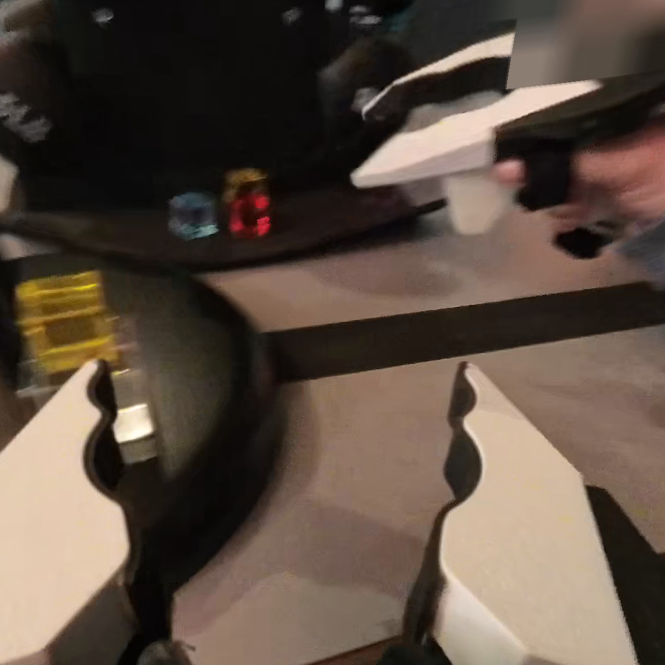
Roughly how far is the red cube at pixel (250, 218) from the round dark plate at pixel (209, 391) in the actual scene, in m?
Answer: 0.205 meters
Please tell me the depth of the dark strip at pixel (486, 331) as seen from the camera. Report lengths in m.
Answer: 0.331 meters
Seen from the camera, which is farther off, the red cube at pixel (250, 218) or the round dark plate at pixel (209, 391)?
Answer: the red cube
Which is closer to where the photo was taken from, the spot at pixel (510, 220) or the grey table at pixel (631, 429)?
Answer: the grey table at pixel (631, 429)
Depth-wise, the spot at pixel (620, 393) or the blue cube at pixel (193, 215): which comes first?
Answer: the spot at pixel (620, 393)
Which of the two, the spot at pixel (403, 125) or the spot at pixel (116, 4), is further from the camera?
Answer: the spot at pixel (403, 125)
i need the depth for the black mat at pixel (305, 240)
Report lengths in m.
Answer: 0.383 meters
